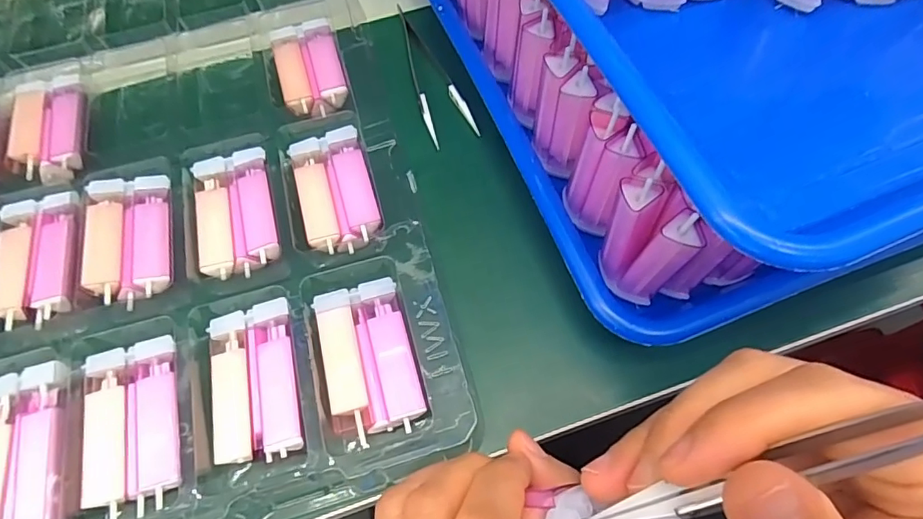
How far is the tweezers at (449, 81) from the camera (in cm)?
33.1
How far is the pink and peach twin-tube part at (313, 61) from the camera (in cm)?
32.8
